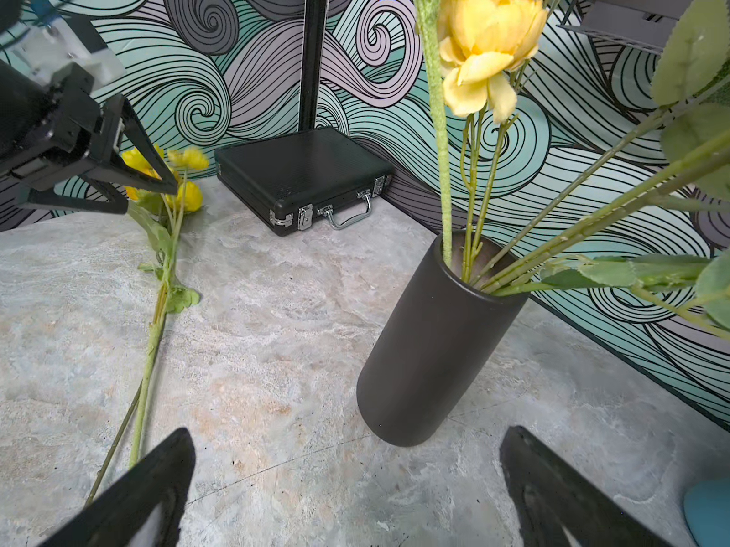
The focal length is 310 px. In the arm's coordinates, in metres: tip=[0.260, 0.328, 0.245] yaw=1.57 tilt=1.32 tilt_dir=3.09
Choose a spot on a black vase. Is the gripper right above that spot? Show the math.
Black vase: pixel (435, 340)
Spot straight below the gripper: below the image
Error right in the image ~ 0.086 m
Error up in the image ~ 0.106 m
Image right, in the arm's axes = (cos(yaw), sin(yaw)) = (cos(1.57), sin(1.57)) = (0.001, 1.000)
Image up, in the arm's axes = (-sin(yaw), cos(yaw)) = (-1.000, 0.001)
Move = error right * image right + error up * image up = 0.086 * (0.001, 1.000) + 0.106 * (-1.000, 0.001) = (-0.106, 0.086) m
Goal = tip + move = (0.260, 0.328) + (-0.106, 0.086) = (0.154, 0.414) m
Length of the move = sqrt((-0.106)**2 + 0.086**2) = 0.136 m
Lined up (within 0.02 m)? 0.136 >= 0.02, so no
